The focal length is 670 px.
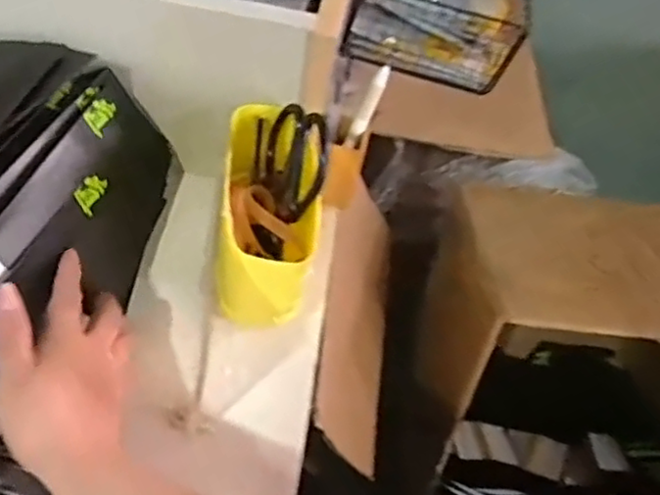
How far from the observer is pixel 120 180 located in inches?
21.06

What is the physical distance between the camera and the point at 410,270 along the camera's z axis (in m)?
1.033

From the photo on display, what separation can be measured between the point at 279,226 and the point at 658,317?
1.619 ft

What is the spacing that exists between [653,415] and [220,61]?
0.765 metres

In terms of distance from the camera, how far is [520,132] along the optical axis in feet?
3.298

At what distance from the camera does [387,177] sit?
95.7 cm

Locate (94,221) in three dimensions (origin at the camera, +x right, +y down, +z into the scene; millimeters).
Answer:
(-182, -20, 502)

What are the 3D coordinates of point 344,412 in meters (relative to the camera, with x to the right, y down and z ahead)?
(0.010, 0.164, 0.732)

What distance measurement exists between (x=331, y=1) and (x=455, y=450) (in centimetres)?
63.6

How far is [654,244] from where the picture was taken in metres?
0.847

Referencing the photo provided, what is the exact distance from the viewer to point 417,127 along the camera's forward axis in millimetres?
1058

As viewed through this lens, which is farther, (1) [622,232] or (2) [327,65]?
(1) [622,232]

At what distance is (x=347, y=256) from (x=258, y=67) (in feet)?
1.037

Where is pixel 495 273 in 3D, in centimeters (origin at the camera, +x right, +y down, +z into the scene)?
(18.5, 2.5, 82.2)

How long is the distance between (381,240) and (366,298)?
0.088 m

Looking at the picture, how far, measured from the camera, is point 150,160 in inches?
22.66

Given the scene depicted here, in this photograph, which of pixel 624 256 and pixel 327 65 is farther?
pixel 624 256

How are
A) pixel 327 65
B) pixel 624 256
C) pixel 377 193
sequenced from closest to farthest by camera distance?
pixel 327 65, pixel 624 256, pixel 377 193

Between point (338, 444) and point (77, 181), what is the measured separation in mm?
379

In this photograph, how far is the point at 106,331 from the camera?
0.466m

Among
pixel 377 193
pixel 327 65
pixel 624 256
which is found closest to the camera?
pixel 327 65

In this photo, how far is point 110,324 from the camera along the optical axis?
0.473 metres
